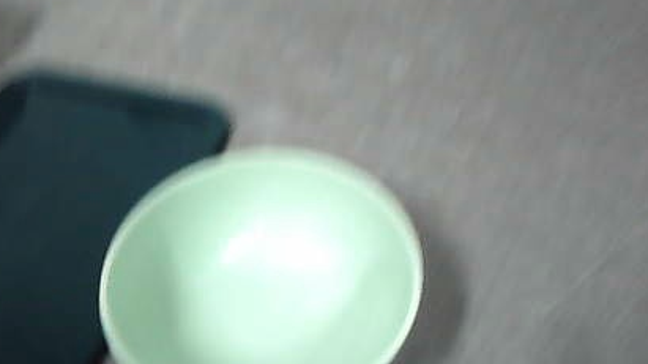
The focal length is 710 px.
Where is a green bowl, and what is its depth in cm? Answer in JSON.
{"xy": [265, 268], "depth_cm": 37.6}
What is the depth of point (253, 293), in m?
0.368
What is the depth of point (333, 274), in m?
0.366
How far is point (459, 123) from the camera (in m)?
0.415
